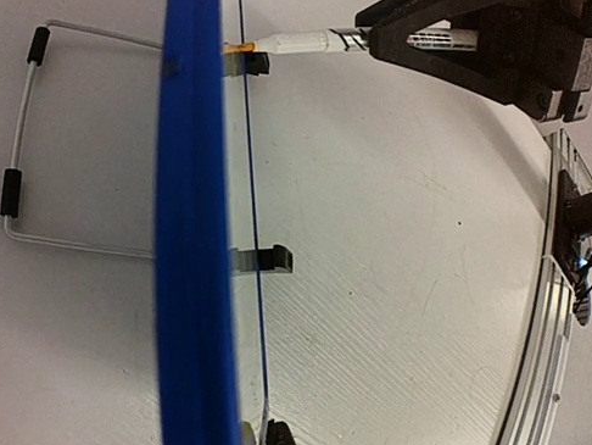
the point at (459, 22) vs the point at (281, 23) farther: the point at (281, 23)
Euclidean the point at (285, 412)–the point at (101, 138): 0.207 metres
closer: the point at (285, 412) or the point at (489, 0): the point at (489, 0)
